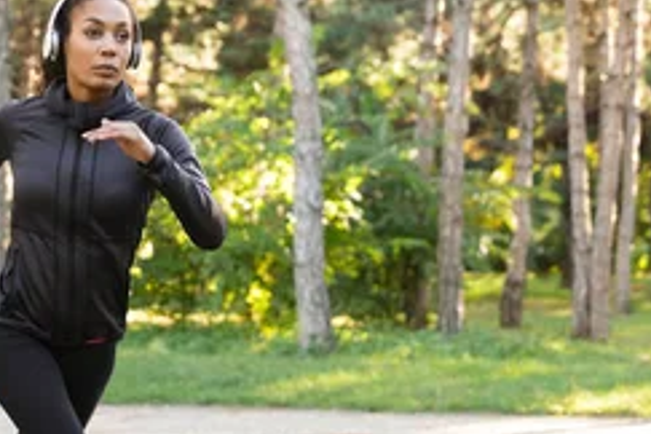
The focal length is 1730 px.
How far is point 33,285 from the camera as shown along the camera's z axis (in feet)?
16.3

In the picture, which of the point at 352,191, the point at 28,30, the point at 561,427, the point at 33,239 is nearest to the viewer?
the point at 33,239

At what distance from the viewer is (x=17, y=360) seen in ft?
16.3

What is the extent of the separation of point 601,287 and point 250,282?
670cm

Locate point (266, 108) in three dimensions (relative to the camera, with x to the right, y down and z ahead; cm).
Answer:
(-86, -157, 2508)

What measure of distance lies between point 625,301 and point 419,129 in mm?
12222

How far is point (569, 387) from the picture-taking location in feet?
54.1

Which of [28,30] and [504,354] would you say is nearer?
[504,354]

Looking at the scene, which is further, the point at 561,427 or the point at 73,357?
the point at 561,427

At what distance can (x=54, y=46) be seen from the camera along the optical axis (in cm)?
514

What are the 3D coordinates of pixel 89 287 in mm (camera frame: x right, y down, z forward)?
(-684, 206, 4982)

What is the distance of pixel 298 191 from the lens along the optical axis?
20539 mm

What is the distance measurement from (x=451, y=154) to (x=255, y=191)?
2.76m

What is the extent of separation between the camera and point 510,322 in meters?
31.5

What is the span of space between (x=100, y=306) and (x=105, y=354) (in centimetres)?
23

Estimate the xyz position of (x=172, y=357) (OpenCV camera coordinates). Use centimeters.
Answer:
(-170, 156, 1913)

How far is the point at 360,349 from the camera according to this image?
2040 cm

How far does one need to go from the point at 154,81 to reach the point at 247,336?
11.8 metres

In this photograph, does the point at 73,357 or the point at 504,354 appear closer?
the point at 73,357

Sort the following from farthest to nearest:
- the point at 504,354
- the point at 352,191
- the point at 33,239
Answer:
the point at 352,191 > the point at 504,354 > the point at 33,239

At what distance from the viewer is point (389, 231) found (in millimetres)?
25908

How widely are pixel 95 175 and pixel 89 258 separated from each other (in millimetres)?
243

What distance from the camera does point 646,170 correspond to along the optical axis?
48686 millimetres
